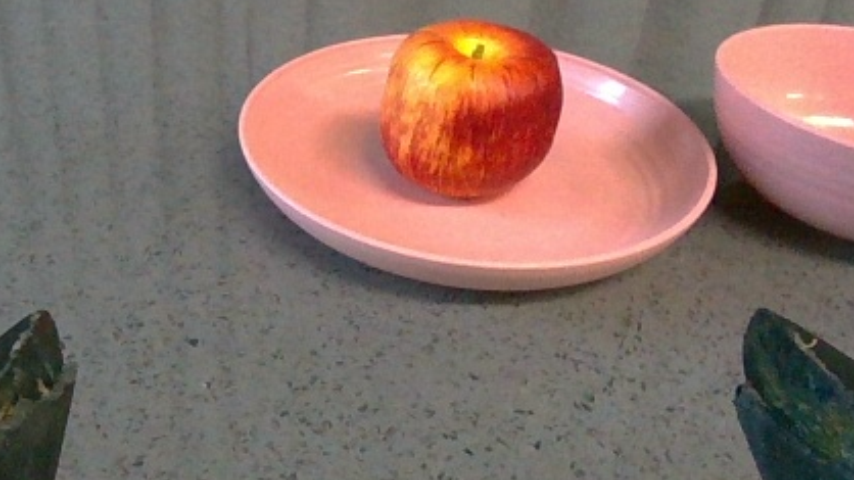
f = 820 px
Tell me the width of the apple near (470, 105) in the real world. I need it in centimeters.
6.7
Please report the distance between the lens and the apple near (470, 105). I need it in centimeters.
29.5
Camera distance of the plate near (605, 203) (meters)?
0.332
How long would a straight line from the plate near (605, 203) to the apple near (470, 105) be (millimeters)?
82
